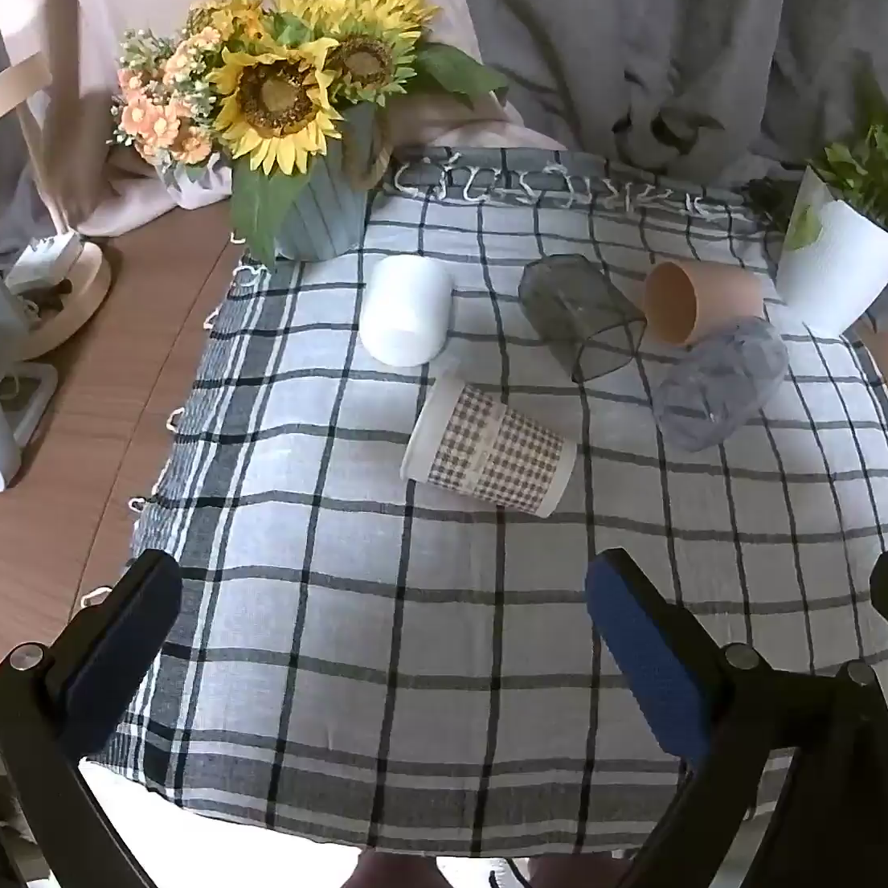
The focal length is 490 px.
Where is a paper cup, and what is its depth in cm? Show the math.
Position in the image: (471, 445)
Edges: (416, 422), (567, 482)
Span in the image = √((567 − 416)² + (482 − 422)²) = 162 px
True span ≈ 9.4 cm
Distance = focal length × true span ÷ span in the image = 490 × 9.4 ÷ 162 = 28.4 cm
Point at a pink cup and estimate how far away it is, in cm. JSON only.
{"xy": [694, 300], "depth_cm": 33.2}
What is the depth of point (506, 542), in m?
0.296
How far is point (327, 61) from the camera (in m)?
0.254
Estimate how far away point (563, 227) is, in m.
0.475
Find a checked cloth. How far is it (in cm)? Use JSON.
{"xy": [382, 663], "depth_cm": 26.0}
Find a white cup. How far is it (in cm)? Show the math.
Position in the image: (404, 322)
Edges: (397, 367), (415, 255)
Span in the image = √((415 − 397)² + (367 − 255)²) = 113 px
True span ≈ 8.6 cm
Distance = focal length × true span ÷ span in the image = 490 × 8.6 ÷ 113 = 37.3 cm
